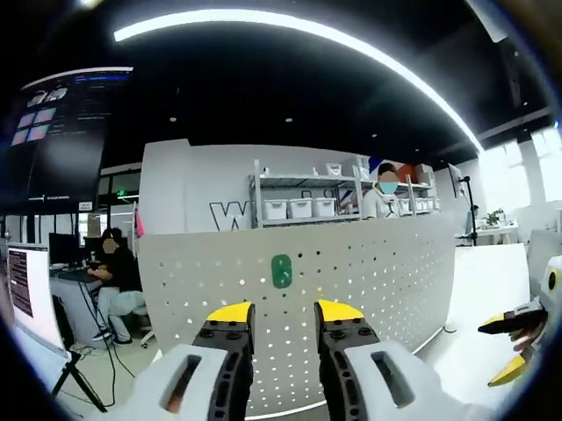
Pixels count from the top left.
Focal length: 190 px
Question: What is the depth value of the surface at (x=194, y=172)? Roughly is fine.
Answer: Roughly 2.6 m

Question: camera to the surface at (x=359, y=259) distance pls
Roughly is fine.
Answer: Roughly 0.3 m

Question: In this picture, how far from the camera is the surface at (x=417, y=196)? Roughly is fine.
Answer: Roughly 3.7 m

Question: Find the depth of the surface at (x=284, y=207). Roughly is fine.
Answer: Roughly 2.3 m

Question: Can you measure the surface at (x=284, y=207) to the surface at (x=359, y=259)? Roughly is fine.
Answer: Roughly 2.0 m

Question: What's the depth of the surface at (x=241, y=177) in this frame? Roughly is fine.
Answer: Roughly 2.8 m

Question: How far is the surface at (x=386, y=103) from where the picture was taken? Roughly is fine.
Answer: Roughly 2.0 m

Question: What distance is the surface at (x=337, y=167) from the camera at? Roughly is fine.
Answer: Roughly 2.7 m

